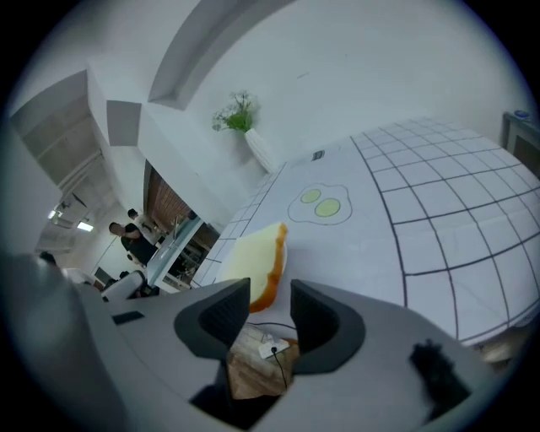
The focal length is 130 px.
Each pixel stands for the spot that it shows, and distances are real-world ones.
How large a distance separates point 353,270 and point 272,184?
397 millimetres

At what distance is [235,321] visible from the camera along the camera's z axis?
0.251 ft

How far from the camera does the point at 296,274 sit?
165 mm

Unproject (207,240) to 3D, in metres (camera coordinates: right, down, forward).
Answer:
(-1.022, 0.434, 1.922)

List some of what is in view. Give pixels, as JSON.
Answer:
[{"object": "bread", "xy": [253, 258]}]

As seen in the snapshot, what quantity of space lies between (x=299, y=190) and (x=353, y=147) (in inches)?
9.30

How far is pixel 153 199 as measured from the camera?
5.395 ft

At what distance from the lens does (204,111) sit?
0.522 m

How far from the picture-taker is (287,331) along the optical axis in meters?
0.116

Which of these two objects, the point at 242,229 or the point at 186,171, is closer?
the point at 242,229

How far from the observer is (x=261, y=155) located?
0.547 metres

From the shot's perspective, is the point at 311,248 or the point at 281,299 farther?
the point at 311,248

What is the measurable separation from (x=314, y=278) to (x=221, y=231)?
855mm

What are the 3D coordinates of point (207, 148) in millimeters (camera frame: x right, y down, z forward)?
(-377, -392, 657)

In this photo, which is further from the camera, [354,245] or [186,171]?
[186,171]

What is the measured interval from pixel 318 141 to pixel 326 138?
37mm

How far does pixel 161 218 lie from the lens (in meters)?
2.114

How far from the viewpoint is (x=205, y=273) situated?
277mm
